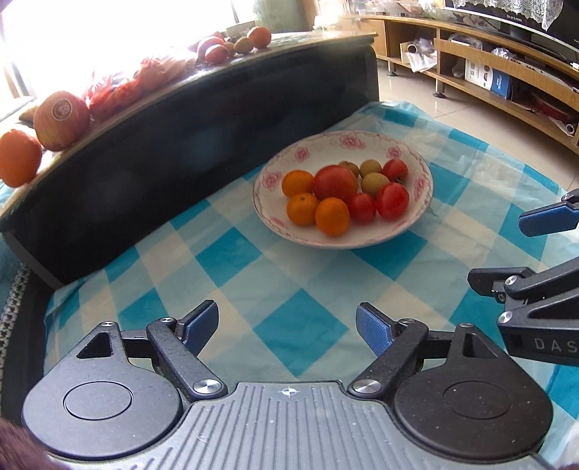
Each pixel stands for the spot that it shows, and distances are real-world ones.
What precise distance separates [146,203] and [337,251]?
231 millimetres

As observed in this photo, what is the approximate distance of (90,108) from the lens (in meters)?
0.24

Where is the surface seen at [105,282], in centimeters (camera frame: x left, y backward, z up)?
(22.2, -27.1, -4.6)

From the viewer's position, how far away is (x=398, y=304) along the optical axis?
192 millimetres

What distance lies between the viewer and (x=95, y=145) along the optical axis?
0.23 metres

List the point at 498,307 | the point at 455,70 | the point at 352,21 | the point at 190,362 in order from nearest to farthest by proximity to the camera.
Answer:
the point at 190,362 < the point at 498,307 < the point at 455,70 < the point at 352,21

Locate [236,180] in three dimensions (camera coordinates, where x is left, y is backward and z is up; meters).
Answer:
(0.068, -0.338, 0.081)

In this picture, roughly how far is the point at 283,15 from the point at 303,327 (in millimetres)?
2830

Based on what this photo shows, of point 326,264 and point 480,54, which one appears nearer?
point 326,264

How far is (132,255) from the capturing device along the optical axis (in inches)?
11.41

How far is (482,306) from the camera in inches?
6.69

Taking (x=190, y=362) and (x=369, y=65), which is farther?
(x=369, y=65)

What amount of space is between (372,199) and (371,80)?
24.9cm

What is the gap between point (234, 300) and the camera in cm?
22.6

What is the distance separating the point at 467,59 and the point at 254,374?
1299mm

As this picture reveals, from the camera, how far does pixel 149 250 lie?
0.948 ft

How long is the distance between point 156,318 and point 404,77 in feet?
5.26

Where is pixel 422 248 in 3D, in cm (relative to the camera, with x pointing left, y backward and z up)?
(-11.7, -21.8, -0.4)

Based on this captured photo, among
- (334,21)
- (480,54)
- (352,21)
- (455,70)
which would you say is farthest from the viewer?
(334,21)

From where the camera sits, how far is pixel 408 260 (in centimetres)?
21.4

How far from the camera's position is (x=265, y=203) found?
0.26 m

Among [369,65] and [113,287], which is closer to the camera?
[113,287]

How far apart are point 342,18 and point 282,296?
5.961 ft
